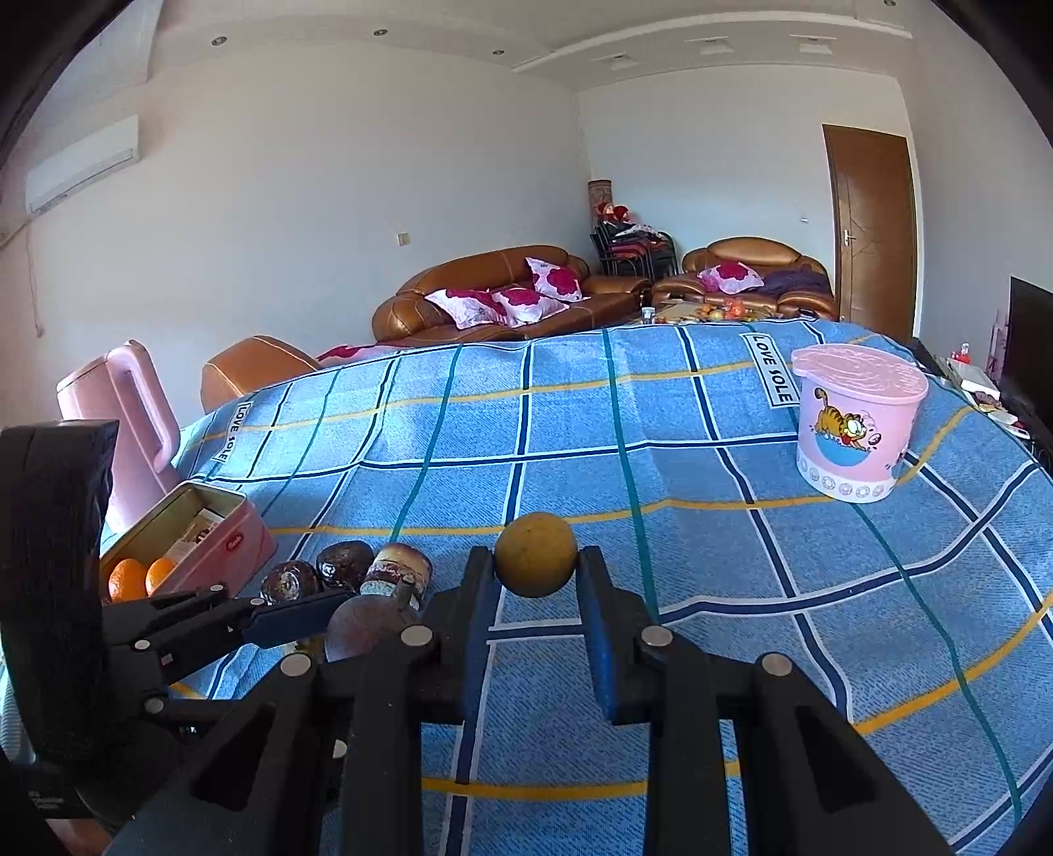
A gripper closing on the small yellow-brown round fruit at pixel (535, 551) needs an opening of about 2.4 centimeters.
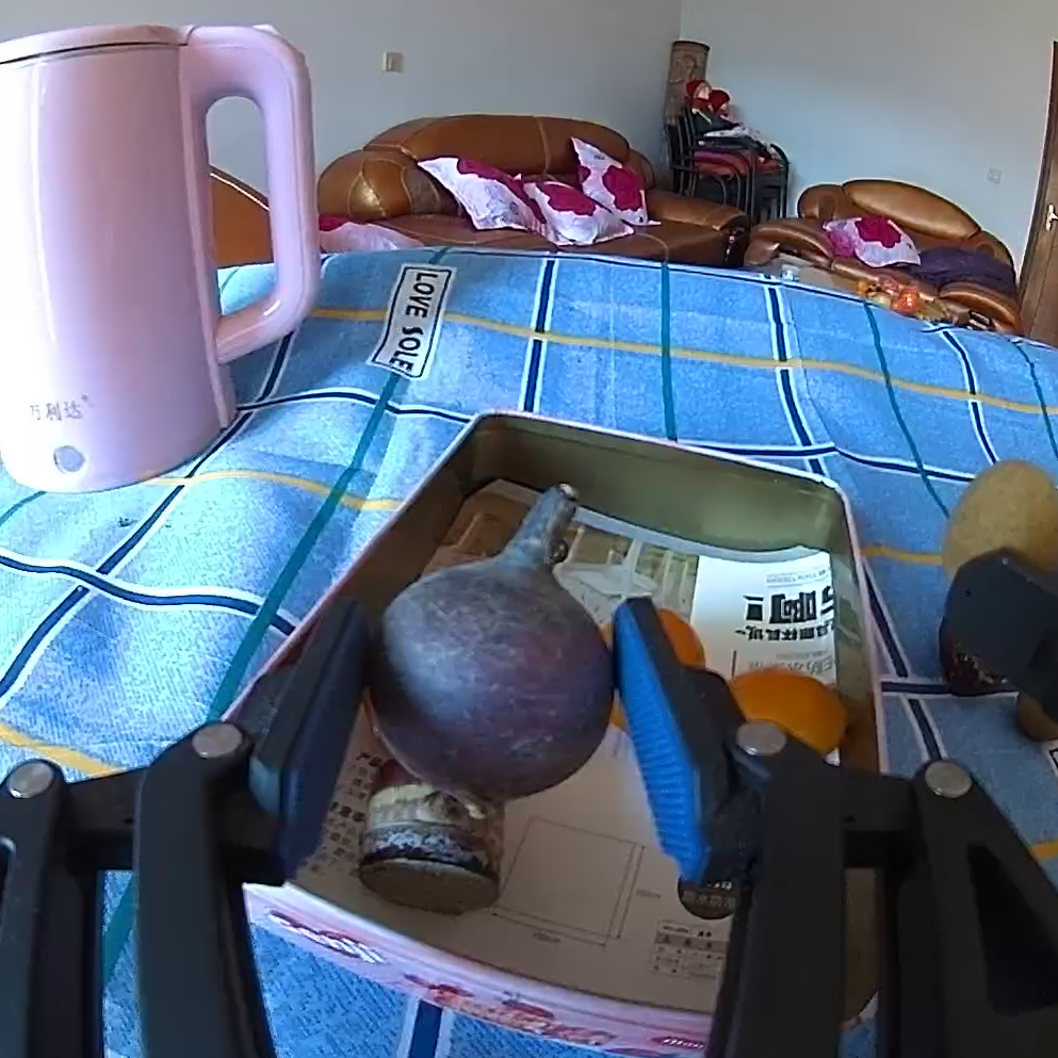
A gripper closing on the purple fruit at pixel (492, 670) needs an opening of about 4.0 centimeters.
